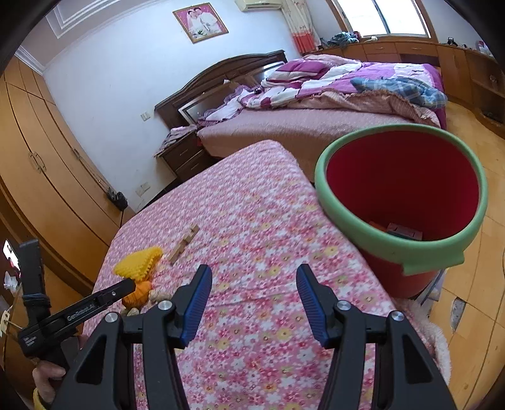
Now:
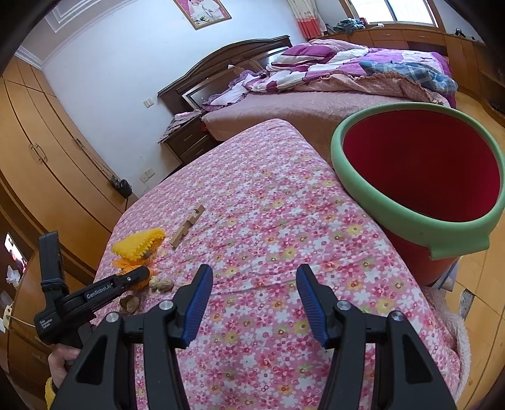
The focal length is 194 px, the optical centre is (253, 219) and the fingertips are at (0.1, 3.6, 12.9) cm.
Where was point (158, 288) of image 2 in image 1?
[157, 300]
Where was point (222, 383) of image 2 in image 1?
[215, 383]
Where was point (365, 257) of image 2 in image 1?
[339, 274]
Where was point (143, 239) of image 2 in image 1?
[144, 258]
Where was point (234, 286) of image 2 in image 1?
[226, 299]
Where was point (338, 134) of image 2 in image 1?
[322, 159]
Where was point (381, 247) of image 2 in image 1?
[354, 265]
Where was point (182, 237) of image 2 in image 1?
[178, 254]
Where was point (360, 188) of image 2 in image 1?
[338, 213]
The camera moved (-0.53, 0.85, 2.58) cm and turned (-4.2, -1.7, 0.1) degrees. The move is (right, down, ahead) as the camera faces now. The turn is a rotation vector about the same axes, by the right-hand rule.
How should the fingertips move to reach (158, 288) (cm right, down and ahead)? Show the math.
Match in image 1: (157, 300)
Lens distortion: too large to triangulate
Depth by eye ≈ 21.5 cm
Right of the camera ≈ -12.1 cm
Down from the camera ≈ 8.8 cm
From the fingertips = (right, down, depth) - fingertips = (-12.1, 8.8, 21.5) - (0.1, 3.6, 12.9) = (-12.2, 5.2, 8.6) cm
Is that point where the fingertips would close? no
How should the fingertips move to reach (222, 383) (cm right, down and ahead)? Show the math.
Match in image 1: (215, 383)
Lens distortion: too large to triangulate
Depth by eye ≈ 11.3 cm
Right of the camera ≈ -2.5 cm
Down from the camera ≈ 13.3 cm
From the fingertips = (right, down, depth) - fingertips = (-2.5, 13.3, 11.3) - (0.1, 3.6, 12.9) = (-2.6, 9.7, -1.6) cm
Is that point where the fingertips would close? no
